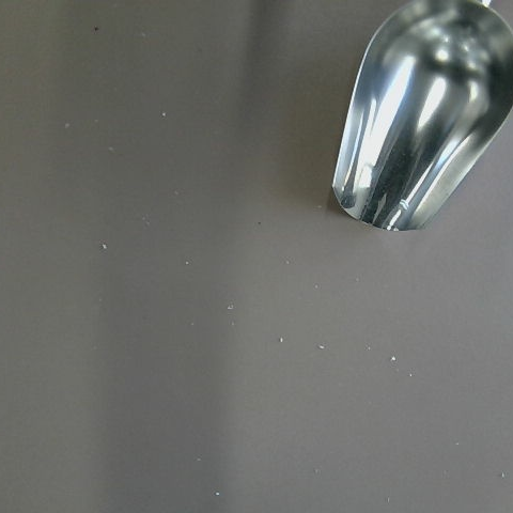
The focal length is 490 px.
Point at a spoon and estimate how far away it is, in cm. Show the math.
Location: (437, 86)
Endpoints: (354, 88), (494, 134)
Apparent span = √((494 − 354)² + (134 − 88)²) = 147 px
Physical span ≈ 9.3 cm
Depth = focal length × physical span ÷ apparent span = 490 × 9.3 ÷ 147 = 31.0 cm
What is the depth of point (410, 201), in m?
0.324
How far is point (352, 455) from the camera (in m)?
0.358
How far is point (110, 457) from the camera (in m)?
0.352
